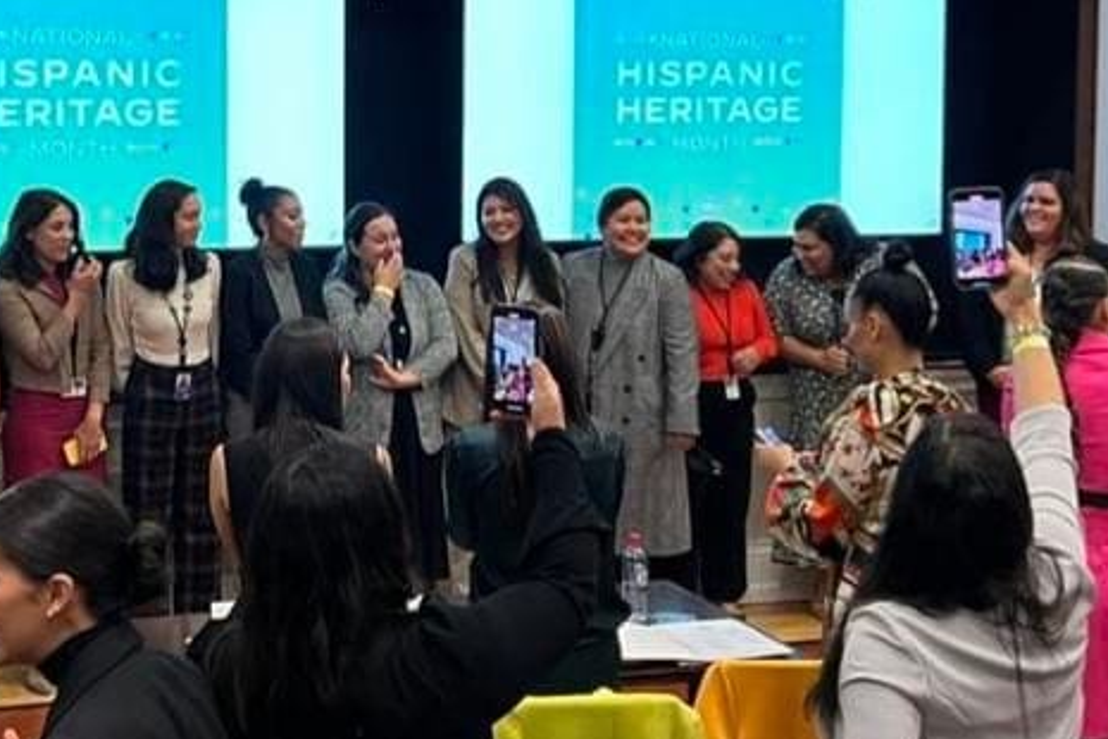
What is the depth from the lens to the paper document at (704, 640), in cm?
439.1
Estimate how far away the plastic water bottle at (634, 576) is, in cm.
489.8
